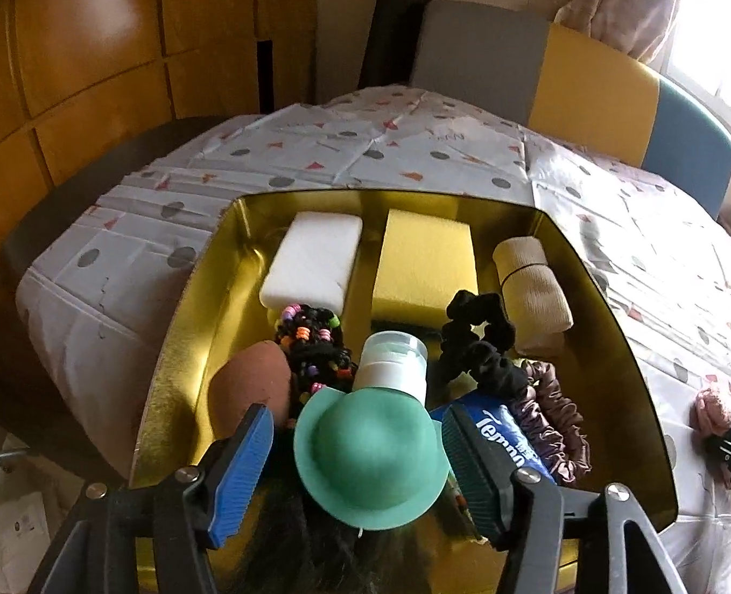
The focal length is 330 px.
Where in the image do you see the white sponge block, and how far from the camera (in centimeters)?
[313, 261], 23.6 centimeters

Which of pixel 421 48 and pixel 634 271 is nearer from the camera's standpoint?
pixel 634 271

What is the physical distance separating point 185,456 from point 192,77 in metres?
0.969

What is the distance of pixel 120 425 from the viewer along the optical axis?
167 millimetres

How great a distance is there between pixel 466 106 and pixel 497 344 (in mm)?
723

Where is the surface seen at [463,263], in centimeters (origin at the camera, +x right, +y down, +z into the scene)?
(7.1, -2.5, 23.1)

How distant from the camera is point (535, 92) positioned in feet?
2.399

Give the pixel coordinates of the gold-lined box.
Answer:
(627,353)

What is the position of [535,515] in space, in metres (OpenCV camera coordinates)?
(0.038, 0.047, 0.054)

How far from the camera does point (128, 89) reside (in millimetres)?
524

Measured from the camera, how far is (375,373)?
0.148m

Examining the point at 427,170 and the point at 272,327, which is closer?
the point at 272,327

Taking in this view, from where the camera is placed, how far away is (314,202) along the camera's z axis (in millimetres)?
270

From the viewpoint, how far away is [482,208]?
271 millimetres

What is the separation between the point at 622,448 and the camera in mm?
150

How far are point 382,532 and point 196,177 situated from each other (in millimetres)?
440

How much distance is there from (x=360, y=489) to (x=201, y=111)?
103.3 centimetres

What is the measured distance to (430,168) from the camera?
41.5cm

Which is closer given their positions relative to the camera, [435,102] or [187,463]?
[187,463]

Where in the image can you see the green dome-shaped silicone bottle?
(372, 455)
